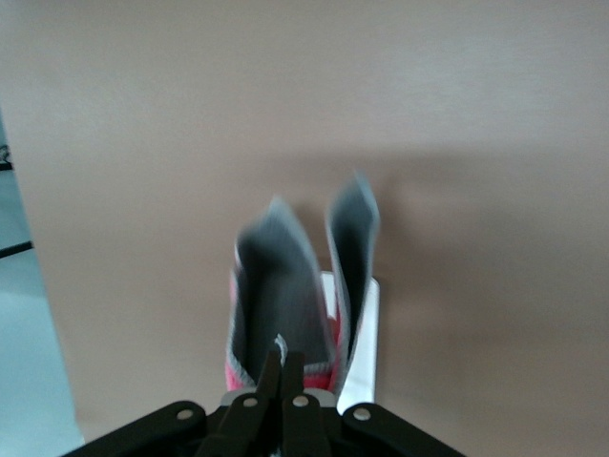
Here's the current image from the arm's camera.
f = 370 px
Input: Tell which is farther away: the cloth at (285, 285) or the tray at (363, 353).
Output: tray
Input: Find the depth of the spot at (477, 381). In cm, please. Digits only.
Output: 37
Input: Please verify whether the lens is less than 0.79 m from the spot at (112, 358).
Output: Yes
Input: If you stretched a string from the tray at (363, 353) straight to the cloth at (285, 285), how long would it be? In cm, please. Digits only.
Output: 21
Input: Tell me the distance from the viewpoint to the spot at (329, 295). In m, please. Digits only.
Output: 0.38
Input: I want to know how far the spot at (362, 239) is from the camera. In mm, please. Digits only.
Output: 322
